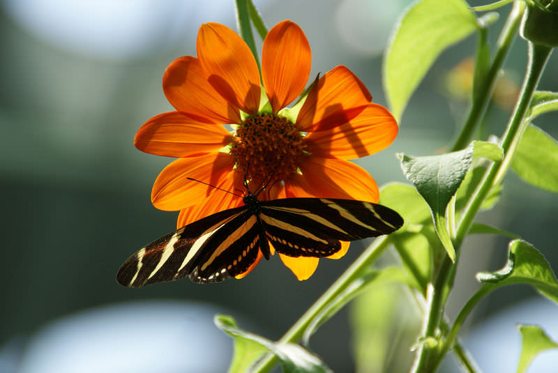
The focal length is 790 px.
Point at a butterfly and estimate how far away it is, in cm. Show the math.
Location: (254, 236)
Edge pixels: (121, 267), (397, 212)
Apparent size = √((397 − 121)² + (267 − 212)²) = 281 px
Real size ≈ 7.9 cm
Distance from the camera = focal length × real size / apparent size = 790 × 7.9 / 281 = 22.2 cm
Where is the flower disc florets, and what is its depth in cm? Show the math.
Location: (268, 147)
Edge pixels: (231, 146), (307, 148)
Apparent size = √((307 − 231)² + (148 − 146)²) = 76 px
Real size ≈ 2.3 cm
Distance from the camera = focal length × real size / apparent size = 790 × 2.3 / 76 = 23.9 cm
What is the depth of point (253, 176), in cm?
24.5
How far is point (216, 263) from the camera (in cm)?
22.5
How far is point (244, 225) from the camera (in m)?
0.24
